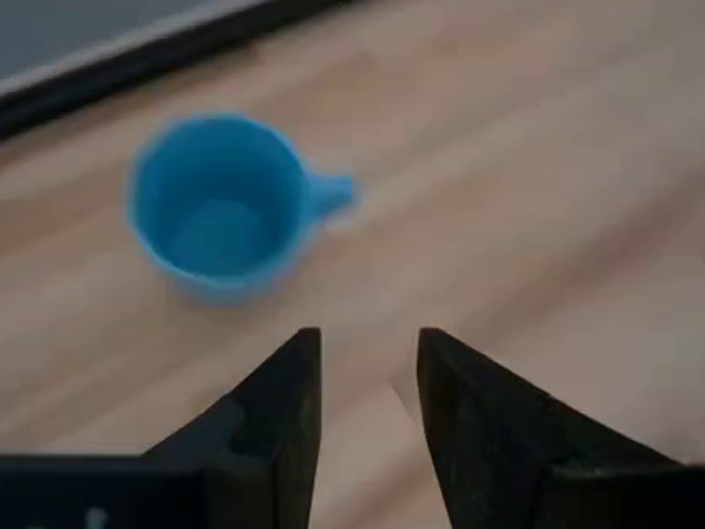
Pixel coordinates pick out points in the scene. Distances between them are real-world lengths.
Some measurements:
the point at (513, 166) ↔ the point at (283, 226) distance: 19.5 centimetres.
closer: the point at (412, 208) or the point at (702, 72): The point at (412, 208).
Euclidean the point at (34, 338)–the point at (702, 72): 56.4 centimetres.
range offset the point at (283, 226) behind the point at (278, 379): 23.7 centimetres.
range to the point at (34, 338): 30.7 centimetres.
lens-to-point at (213, 2) distance: 38.4 centimetres.
